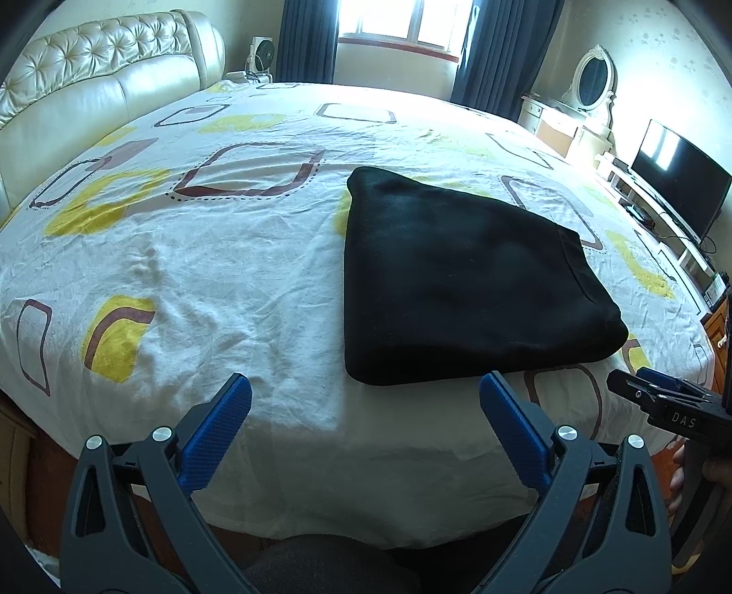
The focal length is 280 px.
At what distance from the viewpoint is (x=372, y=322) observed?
16.5 centimetres

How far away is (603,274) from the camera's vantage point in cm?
33.5

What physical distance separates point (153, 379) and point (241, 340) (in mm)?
78

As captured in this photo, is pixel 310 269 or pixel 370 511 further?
pixel 310 269

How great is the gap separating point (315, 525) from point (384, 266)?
0.221 m

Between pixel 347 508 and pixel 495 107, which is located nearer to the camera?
pixel 347 508

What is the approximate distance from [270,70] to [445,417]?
3140 millimetres

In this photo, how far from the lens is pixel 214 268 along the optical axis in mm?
233

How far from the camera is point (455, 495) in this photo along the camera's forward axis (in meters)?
0.176

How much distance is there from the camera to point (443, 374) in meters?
0.173

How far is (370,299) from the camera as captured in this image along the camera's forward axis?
0.177 meters

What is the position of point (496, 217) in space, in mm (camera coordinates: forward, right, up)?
(266, 138, 83)

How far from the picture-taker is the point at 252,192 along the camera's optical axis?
0.334 meters

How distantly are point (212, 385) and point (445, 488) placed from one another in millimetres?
187

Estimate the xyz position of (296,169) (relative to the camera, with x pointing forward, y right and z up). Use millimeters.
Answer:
(388, -103, 191)

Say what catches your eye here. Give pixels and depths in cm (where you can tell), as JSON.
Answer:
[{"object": "bedsheet", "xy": [256, 255], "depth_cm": 25.1}, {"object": "window", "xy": [403, 23]}, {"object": "television", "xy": [676, 178]}]

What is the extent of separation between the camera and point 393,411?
17.6 centimetres

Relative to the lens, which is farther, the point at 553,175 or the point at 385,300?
the point at 553,175
